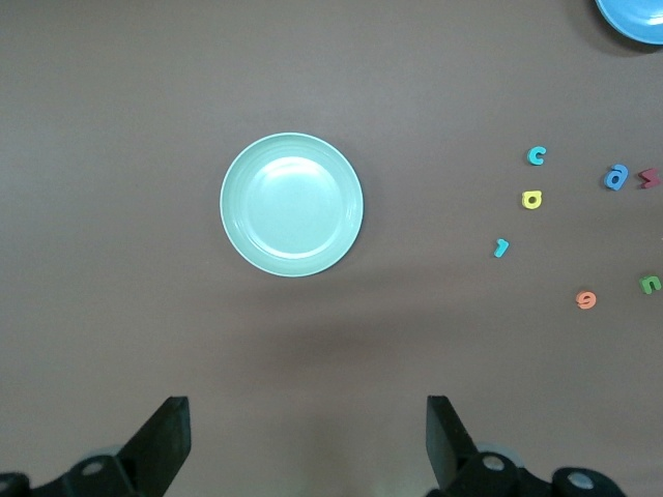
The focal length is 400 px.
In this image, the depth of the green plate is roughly 0.568 m.
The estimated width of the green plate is 0.197 m.
